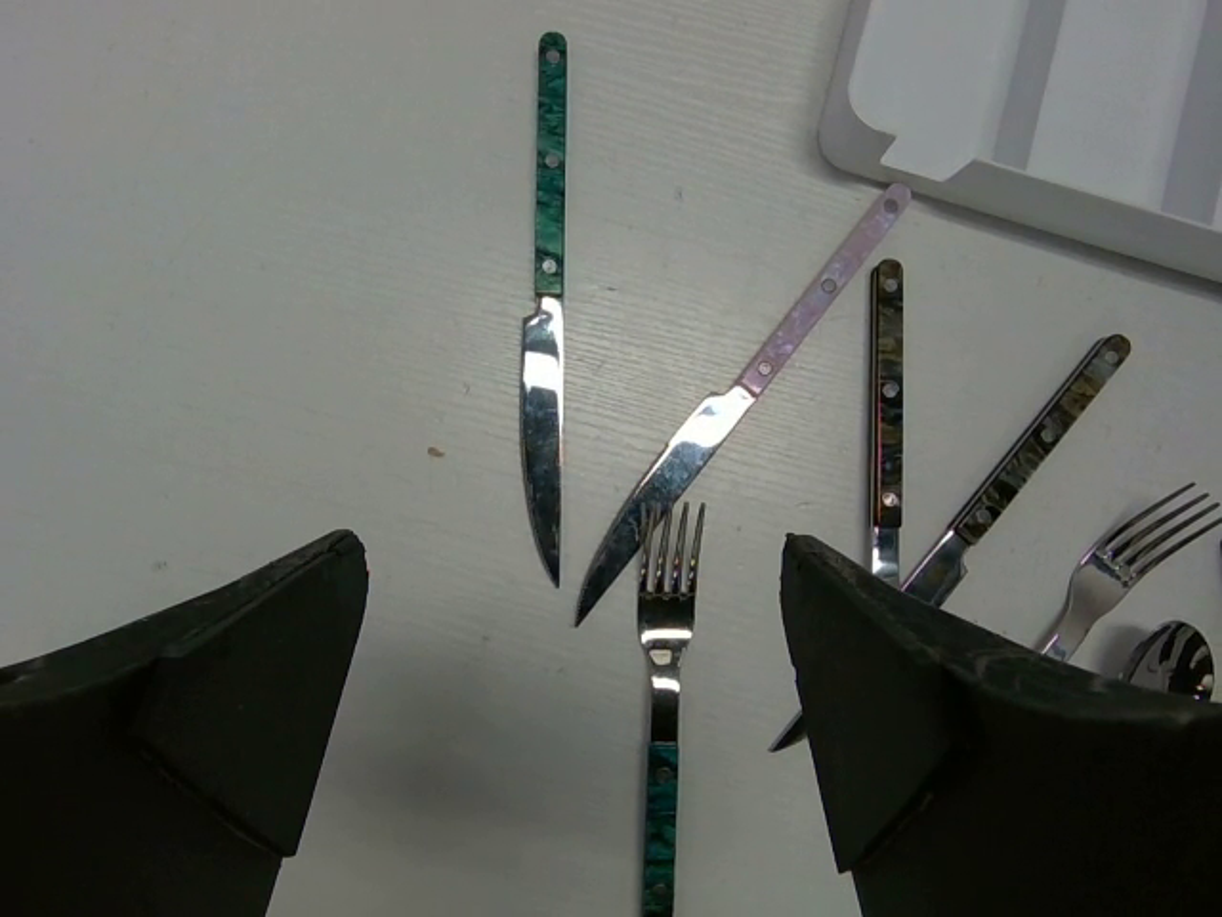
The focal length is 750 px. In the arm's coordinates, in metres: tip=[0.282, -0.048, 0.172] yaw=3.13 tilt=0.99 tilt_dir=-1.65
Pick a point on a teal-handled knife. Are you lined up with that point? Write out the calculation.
Teal-handled knife: pixel (541, 405)
Spot straight below the gripper: (550, 546)
Offset right in the picture ≈ -0.005 m
Offset up in the picture ≈ 0.058 m
Picture right, in the arm's axes = (cos(yaw), sin(yaw)) = (cos(3.13), sin(3.13)) = (-1.000, 0.012)
Picture up, in the arm's axes = (-sin(yaw), cos(yaw)) = (-0.012, -1.000)
Move = offset right × picture right + offset up × picture up = -0.005 × (-1.000, 0.012) + 0.058 × (-0.012, -1.000) = (0.004, -0.058) m
Goal = tip + move = (0.282, -0.048) + (0.004, -0.058) = (0.286, -0.106) m
Length of the move = √(0.004² + (-0.058)²) = 0.058 m
Lined up (within 0.02 m)? 0.058 ≥ 0.02, so no
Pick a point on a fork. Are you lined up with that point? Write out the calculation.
Fork: pixel (1117, 562)
Spot straight below the gripper: (550, 546)
Offset right in the picture ≈ 0.247 m
Offset up in the picture ≈ -0.007 m
Picture right, in the arm's axes = (cos(yaw), sin(yaw)) = (cos(3.13), sin(3.13)) = (-1.000, 0.012)
Picture up, in the arm's axes = (-sin(yaw), cos(yaw)) = (-0.012, -1.000)
Move = offset right × picture right + offset up × picture up = 0.247 × (-1.000, 0.012) + (-0.007) × (-0.012, -1.000) = (-0.247, 0.010) m
Goal = tip + move = (0.282, -0.048) + (-0.247, 0.010) = (0.035, -0.038) m
Length of the move = √((-0.247)² + 0.010²) = 0.247 m
Lined up (within 0.02 m)? 0.247 ≥ 0.02, so no
